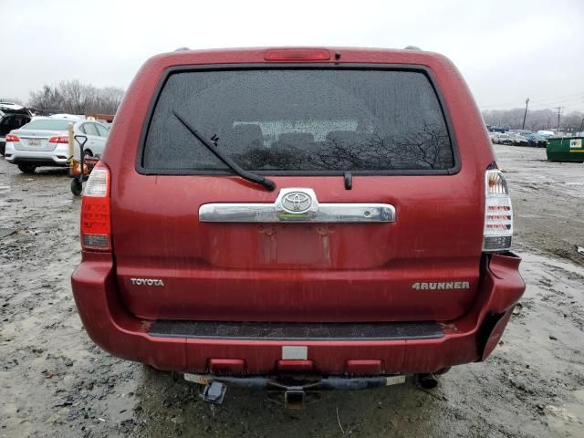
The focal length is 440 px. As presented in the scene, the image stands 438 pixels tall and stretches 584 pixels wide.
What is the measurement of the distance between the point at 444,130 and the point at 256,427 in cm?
196

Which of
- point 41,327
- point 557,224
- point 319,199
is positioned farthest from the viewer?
point 557,224

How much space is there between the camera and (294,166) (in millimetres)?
2072

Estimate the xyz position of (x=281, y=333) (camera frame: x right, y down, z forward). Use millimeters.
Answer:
(-48, 529, 2039)

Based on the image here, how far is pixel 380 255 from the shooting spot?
2033mm

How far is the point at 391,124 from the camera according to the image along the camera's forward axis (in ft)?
7.05

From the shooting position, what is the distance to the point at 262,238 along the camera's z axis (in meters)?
2.03

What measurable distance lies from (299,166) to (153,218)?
0.72 m

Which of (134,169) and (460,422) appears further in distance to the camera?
(460,422)

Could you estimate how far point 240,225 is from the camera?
201 cm

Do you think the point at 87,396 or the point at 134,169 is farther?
the point at 87,396

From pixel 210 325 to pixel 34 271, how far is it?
406 cm

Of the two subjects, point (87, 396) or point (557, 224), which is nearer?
point (87, 396)

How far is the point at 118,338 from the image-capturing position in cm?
206

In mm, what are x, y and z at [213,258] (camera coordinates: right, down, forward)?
(-362, 184, 2051)

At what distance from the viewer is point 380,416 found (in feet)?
8.89

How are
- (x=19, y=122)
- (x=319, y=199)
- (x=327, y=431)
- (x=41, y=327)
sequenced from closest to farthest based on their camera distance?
(x=319, y=199) < (x=327, y=431) < (x=41, y=327) < (x=19, y=122)

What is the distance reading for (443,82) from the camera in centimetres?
217

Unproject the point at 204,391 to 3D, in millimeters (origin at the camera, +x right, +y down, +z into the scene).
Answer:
(-450, 888, 2279)

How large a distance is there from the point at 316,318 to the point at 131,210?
1006mm

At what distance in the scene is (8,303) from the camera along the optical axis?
4.26m

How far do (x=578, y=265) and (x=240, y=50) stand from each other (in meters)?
5.71

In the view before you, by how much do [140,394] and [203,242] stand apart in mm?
1487
